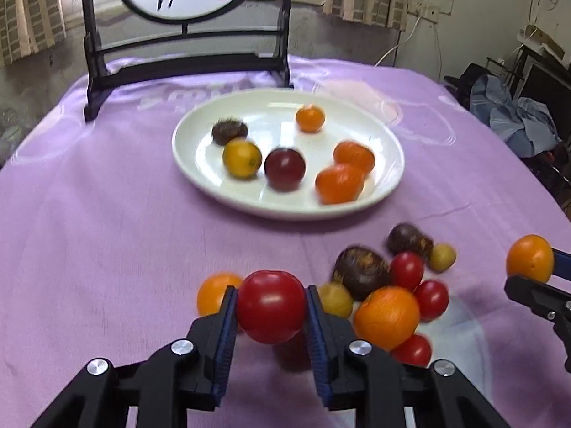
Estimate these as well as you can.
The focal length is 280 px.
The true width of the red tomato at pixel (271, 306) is 1.0 in.
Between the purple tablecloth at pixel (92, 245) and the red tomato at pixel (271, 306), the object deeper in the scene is the purple tablecloth.
